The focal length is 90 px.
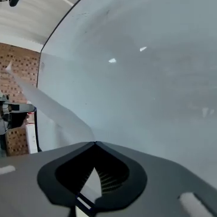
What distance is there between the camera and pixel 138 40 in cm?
14.3

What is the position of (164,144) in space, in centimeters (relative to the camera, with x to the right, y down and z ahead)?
(9.0, 5.9, 13.4)

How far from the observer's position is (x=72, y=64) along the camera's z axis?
270mm

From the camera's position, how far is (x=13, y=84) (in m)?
1.06

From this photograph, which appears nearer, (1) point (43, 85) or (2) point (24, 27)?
(1) point (43, 85)

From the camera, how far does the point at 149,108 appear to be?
0.480ft

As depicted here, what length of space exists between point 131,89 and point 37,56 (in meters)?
2.21

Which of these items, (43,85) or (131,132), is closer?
(131,132)

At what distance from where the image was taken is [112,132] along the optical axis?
0.623 ft

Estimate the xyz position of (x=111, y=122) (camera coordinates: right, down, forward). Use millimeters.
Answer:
(7, 29, 190)

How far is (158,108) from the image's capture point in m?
0.14

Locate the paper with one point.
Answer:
[44, 105]

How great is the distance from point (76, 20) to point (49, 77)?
1.034ft

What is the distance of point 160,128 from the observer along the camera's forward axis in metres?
0.14

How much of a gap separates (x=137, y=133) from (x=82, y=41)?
11.89 inches

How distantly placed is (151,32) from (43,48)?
2.713 ft

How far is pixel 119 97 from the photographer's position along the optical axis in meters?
0.18

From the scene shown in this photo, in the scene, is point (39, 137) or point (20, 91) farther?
point (20, 91)
